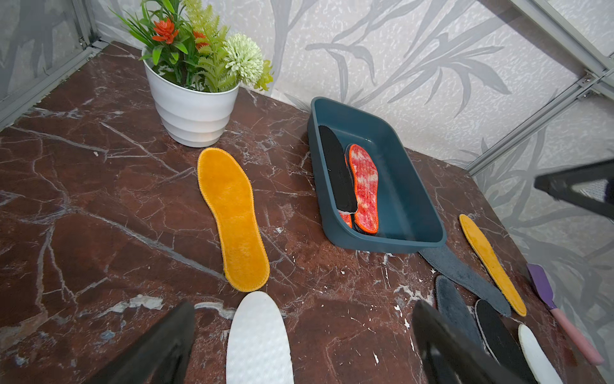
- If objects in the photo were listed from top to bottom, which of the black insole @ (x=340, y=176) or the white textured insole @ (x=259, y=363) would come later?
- The white textured insole.
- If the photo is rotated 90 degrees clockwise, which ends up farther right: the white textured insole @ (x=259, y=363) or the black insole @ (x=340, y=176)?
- The black insole.
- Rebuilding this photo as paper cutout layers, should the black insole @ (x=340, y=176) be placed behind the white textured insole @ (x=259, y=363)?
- Yes.
